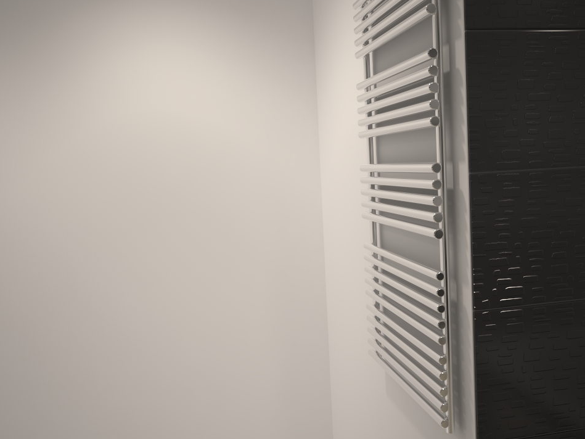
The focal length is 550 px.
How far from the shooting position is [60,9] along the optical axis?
1998 mm

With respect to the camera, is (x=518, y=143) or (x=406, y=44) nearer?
(x=518, y=143)

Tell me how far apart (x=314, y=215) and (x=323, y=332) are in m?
0.49

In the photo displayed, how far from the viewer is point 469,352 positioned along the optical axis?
1146 millimetres

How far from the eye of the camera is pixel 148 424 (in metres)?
2.21

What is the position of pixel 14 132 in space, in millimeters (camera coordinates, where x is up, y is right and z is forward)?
(322, -1034, 2007)

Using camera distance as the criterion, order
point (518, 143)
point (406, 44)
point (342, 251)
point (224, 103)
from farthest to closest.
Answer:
point (224, 103) → point (342, 251) → point (406, 44) → point (518, 143)

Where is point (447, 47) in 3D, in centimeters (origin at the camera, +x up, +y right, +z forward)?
(36, 32, 113)

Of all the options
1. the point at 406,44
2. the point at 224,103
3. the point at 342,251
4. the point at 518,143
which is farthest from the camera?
the point at 224,103

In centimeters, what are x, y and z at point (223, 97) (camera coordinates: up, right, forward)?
(49, -27, 215)

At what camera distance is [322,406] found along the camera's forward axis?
7.70ft

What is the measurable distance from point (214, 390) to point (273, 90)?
1239mm

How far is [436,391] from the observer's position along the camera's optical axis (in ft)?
3.94

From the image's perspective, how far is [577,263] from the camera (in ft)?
3.79

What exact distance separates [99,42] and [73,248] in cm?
79

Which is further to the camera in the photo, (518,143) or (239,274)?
(239,274)

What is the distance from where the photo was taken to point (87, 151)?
2.06m

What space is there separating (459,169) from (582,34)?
37 cm

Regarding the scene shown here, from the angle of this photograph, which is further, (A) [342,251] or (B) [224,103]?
(B) [224,103]

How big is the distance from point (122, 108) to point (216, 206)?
1.71ft

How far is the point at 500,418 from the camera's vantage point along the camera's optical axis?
1152 millimetres

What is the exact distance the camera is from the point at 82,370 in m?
2.14

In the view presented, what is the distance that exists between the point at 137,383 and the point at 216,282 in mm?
505
